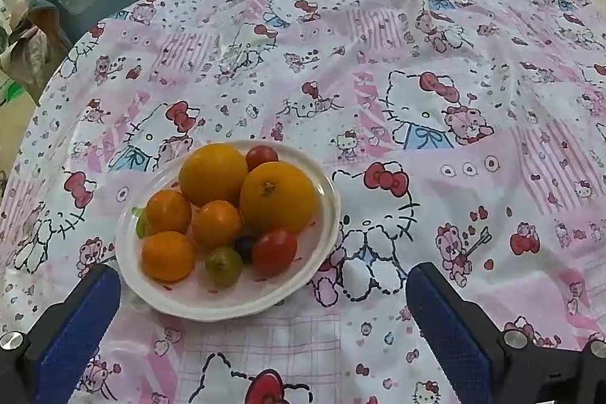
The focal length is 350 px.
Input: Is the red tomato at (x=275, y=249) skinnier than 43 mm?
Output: Yes
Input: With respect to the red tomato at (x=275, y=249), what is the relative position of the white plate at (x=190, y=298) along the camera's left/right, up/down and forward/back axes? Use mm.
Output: Left: 66 mm / down: 41 mm / back: 1 mm
